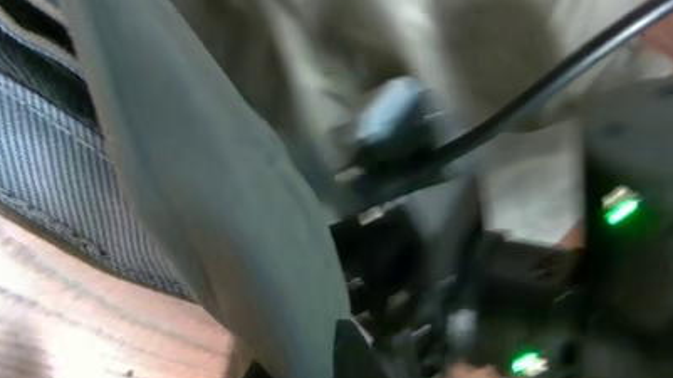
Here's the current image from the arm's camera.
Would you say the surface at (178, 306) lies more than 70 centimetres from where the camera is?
No
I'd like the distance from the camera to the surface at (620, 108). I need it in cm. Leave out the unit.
16.5
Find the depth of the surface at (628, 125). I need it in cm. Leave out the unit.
15.9
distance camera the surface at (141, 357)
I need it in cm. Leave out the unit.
30.3
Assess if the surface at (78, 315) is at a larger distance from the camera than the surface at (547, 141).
No
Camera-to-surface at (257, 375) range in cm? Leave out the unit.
7.3
